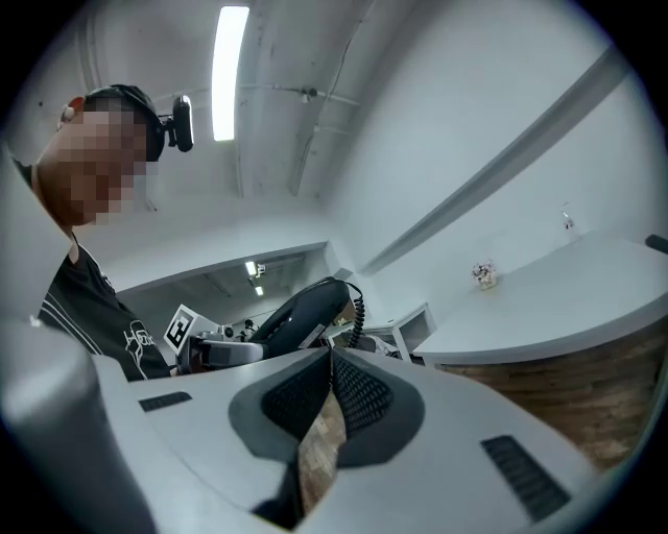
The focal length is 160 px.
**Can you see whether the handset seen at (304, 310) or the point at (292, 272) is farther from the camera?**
The point at (292, 272).

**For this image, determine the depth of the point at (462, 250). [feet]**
3.6 feet.

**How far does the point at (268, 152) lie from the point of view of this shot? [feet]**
6.0 feet.

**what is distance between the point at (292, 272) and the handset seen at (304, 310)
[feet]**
17.9 feet.

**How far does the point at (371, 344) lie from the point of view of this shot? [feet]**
4.4 feet.

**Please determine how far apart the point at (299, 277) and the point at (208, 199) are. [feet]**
12.1 feet.

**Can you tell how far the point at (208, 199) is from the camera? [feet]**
6.4 feet.

